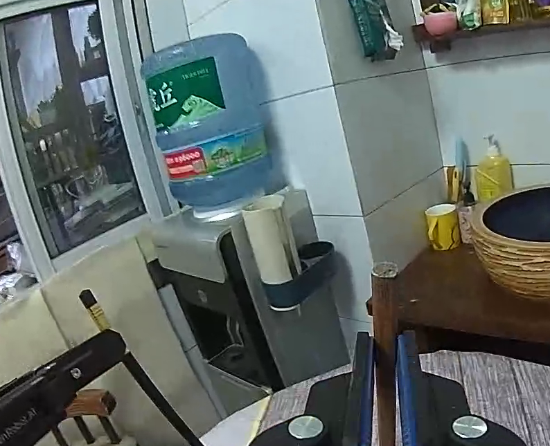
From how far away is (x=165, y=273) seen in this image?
1.138 meters

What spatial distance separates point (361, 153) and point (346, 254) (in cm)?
25.0

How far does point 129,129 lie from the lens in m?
1.107

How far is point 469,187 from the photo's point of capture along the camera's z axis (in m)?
1.060

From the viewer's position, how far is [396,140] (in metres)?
1.002

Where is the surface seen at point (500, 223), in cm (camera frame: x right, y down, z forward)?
(49.3, -0.2, 84.6)

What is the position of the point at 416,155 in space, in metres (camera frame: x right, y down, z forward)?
(0.366, -0.179, 1.065)

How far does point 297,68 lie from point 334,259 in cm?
44.4

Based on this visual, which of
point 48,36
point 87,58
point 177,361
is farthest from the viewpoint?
point 177,361

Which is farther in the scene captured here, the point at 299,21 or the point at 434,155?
the point at 434,155

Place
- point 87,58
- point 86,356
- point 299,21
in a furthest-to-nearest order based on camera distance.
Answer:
point 87,58, point 299,21, point 86,356

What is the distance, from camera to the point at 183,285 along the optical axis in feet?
3.544

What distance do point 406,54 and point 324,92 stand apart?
314mm

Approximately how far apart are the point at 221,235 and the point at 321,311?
1.188 feet

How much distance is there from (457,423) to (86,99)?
118.8 cm

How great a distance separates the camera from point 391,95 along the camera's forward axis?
3.239 feet

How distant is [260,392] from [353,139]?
64.7 centimetres

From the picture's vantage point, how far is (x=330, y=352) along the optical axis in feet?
3.665

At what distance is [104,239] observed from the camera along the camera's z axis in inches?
42.64

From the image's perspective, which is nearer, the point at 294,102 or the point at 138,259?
the point at 294,102

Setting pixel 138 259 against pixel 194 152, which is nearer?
pixel 194 152

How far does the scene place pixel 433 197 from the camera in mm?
1120

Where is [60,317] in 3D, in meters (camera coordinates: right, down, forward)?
(-0.551, 0.221, 0.957)
